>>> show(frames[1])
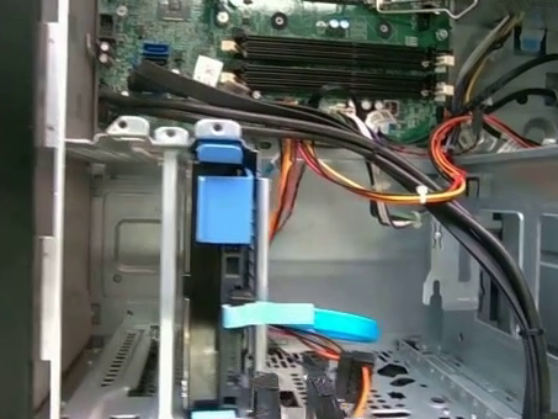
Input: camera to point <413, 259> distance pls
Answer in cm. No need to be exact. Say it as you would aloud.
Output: Thirty-seven centimetres
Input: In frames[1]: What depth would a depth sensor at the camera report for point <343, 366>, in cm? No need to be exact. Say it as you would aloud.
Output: Twenty-one centimetres
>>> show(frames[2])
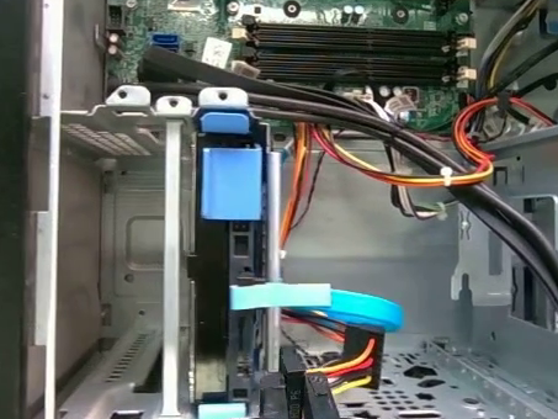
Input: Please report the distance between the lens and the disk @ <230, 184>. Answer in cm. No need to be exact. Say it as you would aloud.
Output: Eighteen centimetres
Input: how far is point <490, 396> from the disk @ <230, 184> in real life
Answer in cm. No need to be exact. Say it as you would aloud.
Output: Eighteen centimetres
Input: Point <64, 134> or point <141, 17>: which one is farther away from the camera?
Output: Point <141, 17>
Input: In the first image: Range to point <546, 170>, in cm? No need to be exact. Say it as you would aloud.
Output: Twenty-five centimetres
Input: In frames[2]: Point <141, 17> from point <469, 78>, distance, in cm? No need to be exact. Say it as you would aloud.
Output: Twenty-two centimetres
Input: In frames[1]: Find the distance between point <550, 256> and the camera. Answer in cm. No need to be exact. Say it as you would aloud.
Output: Twenty-five centimetres
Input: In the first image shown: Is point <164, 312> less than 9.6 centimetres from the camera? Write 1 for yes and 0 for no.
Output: 0
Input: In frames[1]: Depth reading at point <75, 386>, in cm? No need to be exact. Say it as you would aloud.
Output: Twenty-four centimetres
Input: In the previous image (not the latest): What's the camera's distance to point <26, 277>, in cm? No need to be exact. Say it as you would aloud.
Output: Seventeen centimetres
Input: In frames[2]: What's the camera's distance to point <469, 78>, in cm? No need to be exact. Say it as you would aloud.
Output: Thirty-two centimetres
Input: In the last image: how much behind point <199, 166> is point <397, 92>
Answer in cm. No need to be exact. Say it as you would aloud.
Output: Fourteen centimetres
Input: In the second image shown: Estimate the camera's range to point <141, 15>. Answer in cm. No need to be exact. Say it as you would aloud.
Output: Thirty-one centimetres
